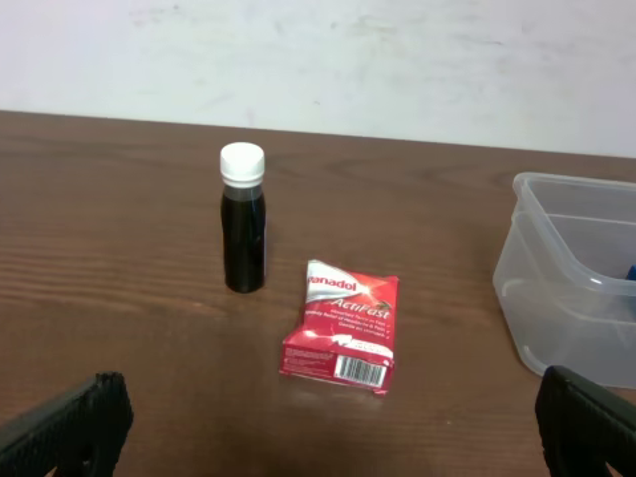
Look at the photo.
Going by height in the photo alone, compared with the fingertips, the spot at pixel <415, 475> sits lower.
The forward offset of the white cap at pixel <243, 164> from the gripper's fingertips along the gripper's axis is 0.208 m.
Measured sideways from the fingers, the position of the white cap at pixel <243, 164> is 0.052 m left.
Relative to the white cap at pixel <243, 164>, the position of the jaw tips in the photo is lower.
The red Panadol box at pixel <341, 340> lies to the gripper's right.
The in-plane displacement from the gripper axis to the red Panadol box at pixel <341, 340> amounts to 0.013 m right and 0.102 m down.
